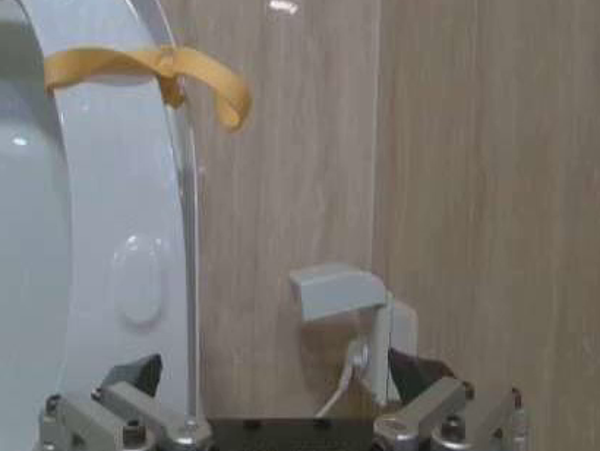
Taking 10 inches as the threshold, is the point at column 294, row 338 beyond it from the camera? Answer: Yes.
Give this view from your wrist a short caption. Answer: Gripper facing a raised toilet seat in a bathroom
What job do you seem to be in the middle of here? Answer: Possibly handling or cleaning a toilet
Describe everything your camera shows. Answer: A raised white toilet seat with a yellow strap tied around it stands on the left, against a wall with a wood-grain finish. To the right of it, a white wall-mounted box has its flap lifted and a white cord running down from it. Your two gripper fingers are open at the bottom of the view, with nothing between them.
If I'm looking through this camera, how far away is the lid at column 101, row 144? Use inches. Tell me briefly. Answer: It's roughly 12.7 inches from the lens.
